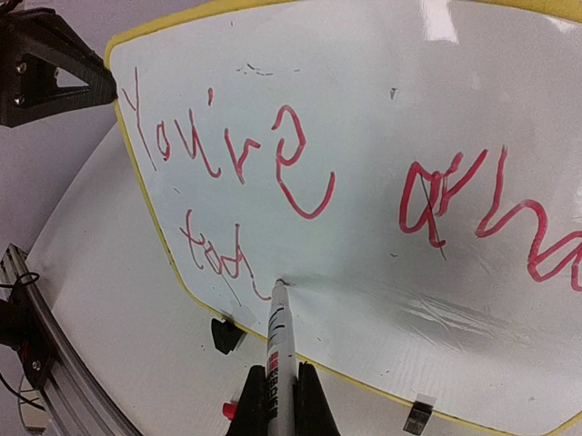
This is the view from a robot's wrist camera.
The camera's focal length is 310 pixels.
Is the white marker at 279,349 set back farther from the camera than the spot at pixel 48,132?
A. No B. Yes
A. No
